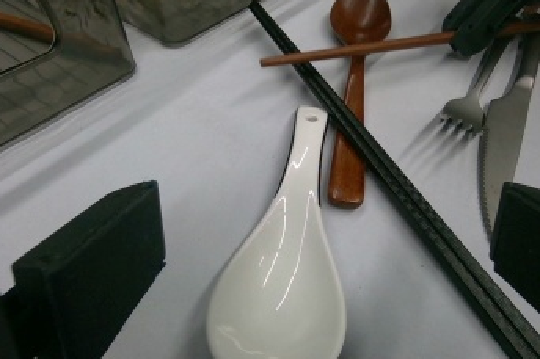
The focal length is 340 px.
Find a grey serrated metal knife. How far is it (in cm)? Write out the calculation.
Location: (501, 140)
Endpoints: (485, 127), (522, 135)
Size in pixels = sqrt((522 - 485)**2 + (135 - 127)**2) = 38 px
True size ~ 2.0 cm
Distance = focal length * true size / size in pixels = 340 * 2.0 / 38 = 17.9 cm
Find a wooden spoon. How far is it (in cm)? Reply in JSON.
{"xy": [360, 16], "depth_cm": 22.6}
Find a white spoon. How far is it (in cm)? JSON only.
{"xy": [277, 317], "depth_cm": 10.5}
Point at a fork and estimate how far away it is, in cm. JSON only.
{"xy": [462, 112], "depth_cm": 19.3}
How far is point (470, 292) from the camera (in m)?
0.124
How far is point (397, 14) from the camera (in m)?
0.263
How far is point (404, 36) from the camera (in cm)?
24.4
